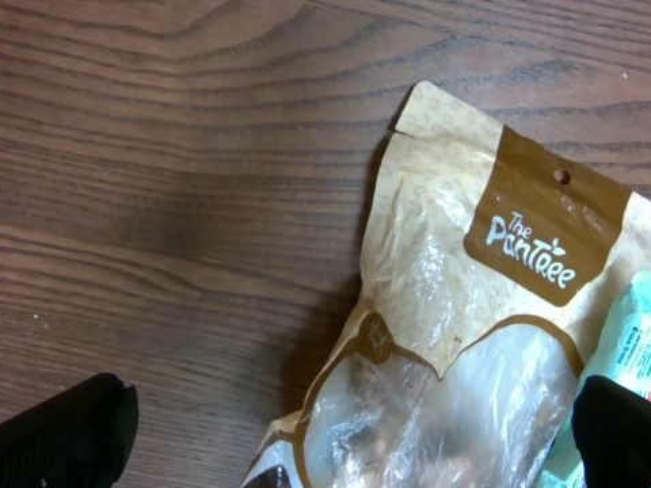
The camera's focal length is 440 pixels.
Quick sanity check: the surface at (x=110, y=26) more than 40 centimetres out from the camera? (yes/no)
no
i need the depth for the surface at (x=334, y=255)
It's about 20.9 centimetres away.
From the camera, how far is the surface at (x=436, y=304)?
The surface at (x=436, y=304) sits about 17.6 centimetres away.
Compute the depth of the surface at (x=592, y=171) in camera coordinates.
It's about 19.7 centimetres away.
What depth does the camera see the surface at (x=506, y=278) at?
The surface at (x=506, y=278) sits about 18.1 centimetres away.
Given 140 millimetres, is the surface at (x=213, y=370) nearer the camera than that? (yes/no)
no
